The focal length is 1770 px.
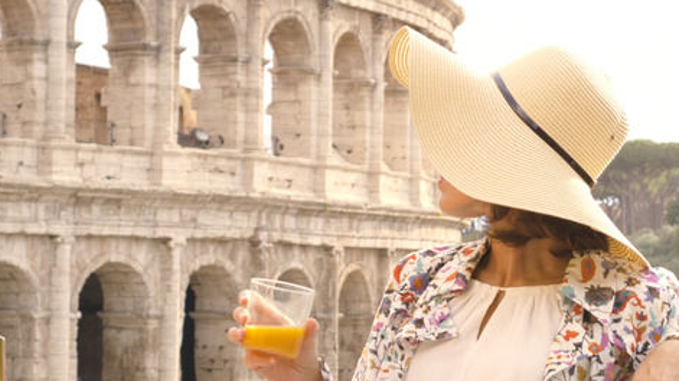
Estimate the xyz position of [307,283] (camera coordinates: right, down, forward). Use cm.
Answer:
(-53, 156, 2980)

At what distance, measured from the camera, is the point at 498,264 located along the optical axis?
462cm

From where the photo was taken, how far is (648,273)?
14.3 feet

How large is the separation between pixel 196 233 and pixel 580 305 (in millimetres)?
22730

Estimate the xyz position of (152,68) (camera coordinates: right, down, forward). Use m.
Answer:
(-2.84, -1.85, 26.76)

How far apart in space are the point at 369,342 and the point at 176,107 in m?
22.9

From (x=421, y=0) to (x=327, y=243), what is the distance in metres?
5.56

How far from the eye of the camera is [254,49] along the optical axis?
2827cm

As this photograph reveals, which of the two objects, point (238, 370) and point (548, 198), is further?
point (238, 370)

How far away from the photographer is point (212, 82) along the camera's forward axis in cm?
2844

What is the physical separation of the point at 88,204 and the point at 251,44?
4.43 m

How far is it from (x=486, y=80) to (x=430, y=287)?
0.56m

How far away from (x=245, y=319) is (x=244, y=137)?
23.7 metres

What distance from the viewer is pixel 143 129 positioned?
26.6 meters

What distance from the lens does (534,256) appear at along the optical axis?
456 cm

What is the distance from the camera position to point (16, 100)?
83.9 feet

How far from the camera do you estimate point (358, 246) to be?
30.1 metres

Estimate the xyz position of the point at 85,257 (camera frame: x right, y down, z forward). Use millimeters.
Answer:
(-3679, 972, 25560)

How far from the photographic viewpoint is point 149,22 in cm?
2667

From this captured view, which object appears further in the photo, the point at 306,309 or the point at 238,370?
the point at 238,370

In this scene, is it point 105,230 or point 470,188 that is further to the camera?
point 105,230
